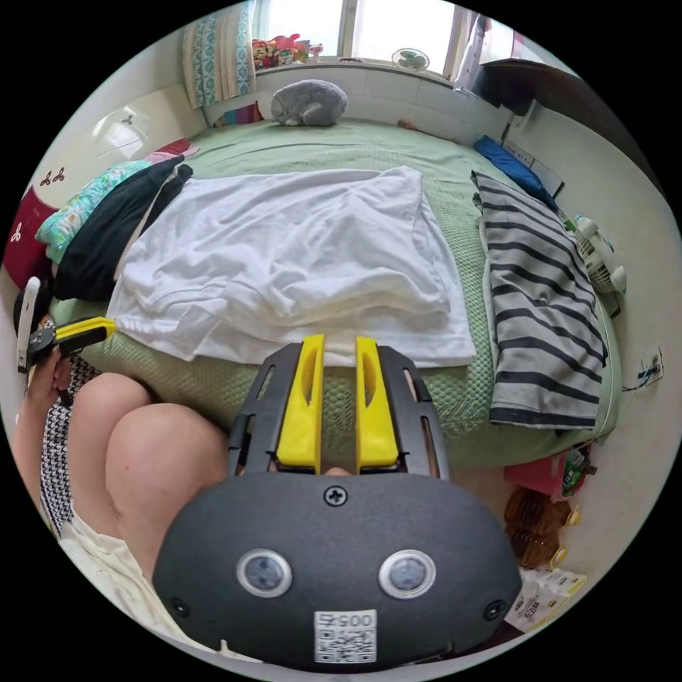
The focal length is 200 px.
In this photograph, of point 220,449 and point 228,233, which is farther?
point 228,233

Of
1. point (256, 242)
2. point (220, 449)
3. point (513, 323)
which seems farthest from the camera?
point (256, 242)

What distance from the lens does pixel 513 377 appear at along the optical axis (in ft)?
0.412

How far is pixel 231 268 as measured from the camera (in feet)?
0.669

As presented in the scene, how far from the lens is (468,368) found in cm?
16.5

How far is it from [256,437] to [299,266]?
17.9cm

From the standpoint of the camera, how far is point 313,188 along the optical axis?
25.6 cm

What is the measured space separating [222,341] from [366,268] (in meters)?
0.160

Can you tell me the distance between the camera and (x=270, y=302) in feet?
0.557

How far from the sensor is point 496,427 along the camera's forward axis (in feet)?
0.520

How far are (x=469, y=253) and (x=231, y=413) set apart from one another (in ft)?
1.117

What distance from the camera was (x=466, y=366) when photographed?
0.544 feet

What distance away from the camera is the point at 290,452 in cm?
6.0

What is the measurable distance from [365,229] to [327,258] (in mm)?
64

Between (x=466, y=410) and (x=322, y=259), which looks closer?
(x=466, y=410)

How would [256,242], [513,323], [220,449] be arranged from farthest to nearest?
[256,242] → [220,449] → [513,323]

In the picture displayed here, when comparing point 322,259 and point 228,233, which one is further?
point 228,233

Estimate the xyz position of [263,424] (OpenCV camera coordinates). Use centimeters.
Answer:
(-2.9, 3.0, 6.8)

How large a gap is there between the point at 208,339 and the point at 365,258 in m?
0.180

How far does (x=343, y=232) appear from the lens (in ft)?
0.710

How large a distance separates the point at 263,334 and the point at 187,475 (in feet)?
0.475

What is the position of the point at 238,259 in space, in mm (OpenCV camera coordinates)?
(-125, -101, 211)

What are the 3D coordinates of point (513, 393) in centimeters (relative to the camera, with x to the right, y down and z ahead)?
(13.8, 4.0, 11.9)
